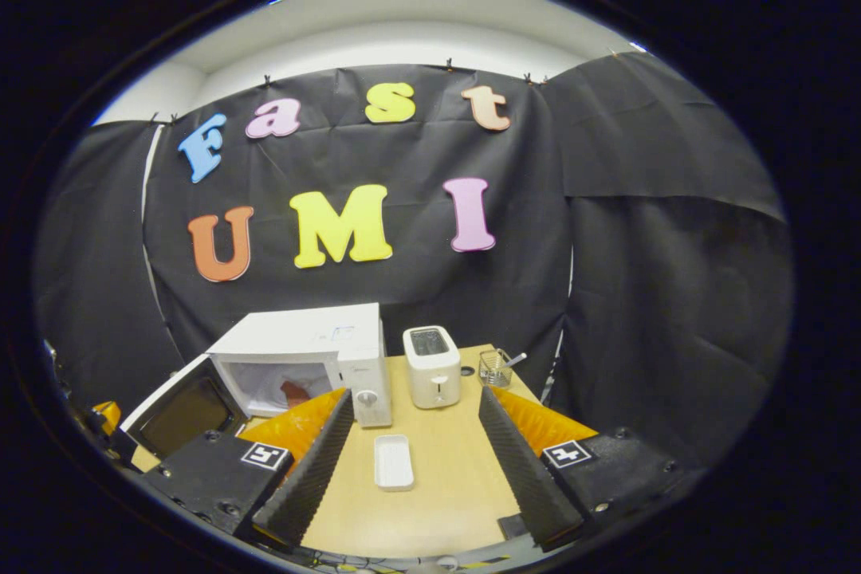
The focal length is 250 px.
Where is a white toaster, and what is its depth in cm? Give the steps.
Position in the image: (430, 349)
Edge pixels: (410, 369), (459, 362)
Size in pixels = √((459 − 410)² + (369 − 362)²) = 49 px
Real size ≈ 11.9 cm
Distance = focal length × real size / size in pixels = 250 × 11.9 / 49 = 60.7 cm
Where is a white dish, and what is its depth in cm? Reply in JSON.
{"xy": [394, 473], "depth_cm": 39.7}
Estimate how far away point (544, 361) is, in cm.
110.1
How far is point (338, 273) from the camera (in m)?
0.917
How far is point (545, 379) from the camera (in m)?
1.142
